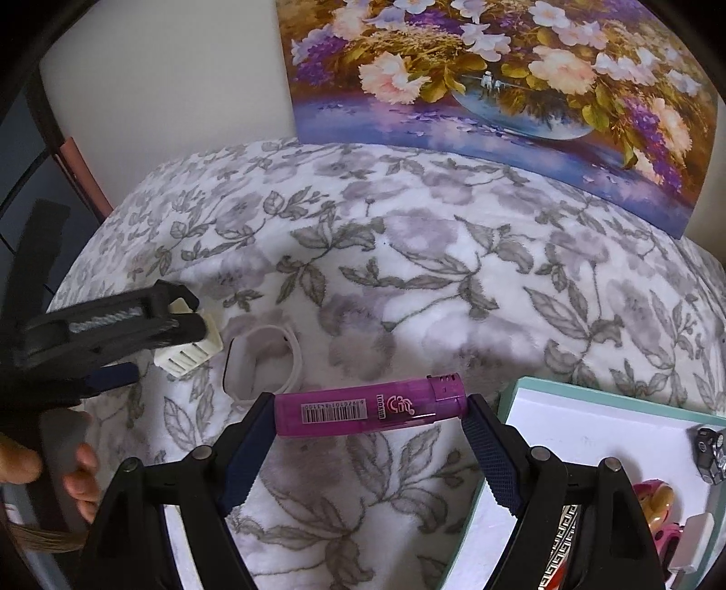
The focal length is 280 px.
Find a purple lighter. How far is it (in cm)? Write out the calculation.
Pixel: (399, 404)
Edges: (367, 385), (373, 431)
Span in pixels = √((373 - 367)² + (431 - 385)²) = 46 px
Actual span ≈ 1.9 cm
Depth = focal length × actual span / span in pixels = 280 × 1.9 / 46 = 11.6 cm
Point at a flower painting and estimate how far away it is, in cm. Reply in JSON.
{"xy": [439, 89], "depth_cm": 23.3}
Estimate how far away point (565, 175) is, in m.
0.242
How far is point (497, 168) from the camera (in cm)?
26.8
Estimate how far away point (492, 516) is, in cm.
11.5
